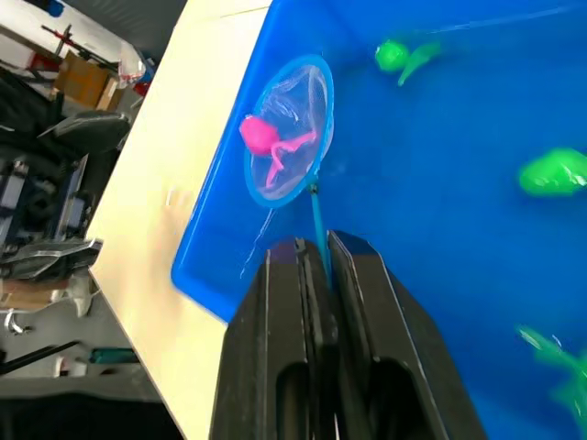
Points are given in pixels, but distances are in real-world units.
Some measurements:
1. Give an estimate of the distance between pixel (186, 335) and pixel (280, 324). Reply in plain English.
Estimated: 27.1 cm.
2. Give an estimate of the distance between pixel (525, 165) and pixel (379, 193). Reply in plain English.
Estimated: 7.2 cm.
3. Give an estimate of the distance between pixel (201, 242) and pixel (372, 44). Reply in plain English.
Estimated: 16.6 cm.
